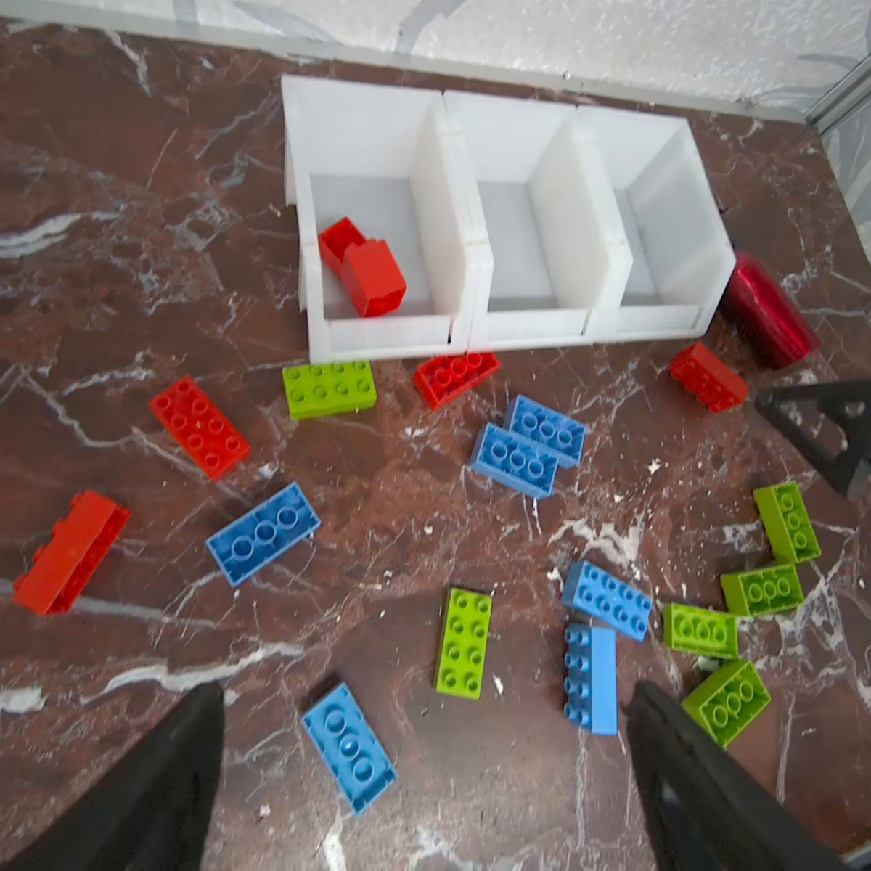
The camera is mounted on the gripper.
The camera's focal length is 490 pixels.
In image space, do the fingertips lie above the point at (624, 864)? Yes.
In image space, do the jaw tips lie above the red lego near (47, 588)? No.
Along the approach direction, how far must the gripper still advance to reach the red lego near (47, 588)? Around 14.6 cm to go.
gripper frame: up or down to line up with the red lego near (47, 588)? It's down.
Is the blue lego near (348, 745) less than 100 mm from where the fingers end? No.
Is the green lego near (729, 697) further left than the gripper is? No.
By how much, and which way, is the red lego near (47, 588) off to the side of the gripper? Approximately 20.5 cm left.
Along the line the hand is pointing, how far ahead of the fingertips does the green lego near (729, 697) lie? 18.6 cm along the approach axis.
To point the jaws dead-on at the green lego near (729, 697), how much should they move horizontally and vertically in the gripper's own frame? Go 23.7 cm right and 25.0 cm down.
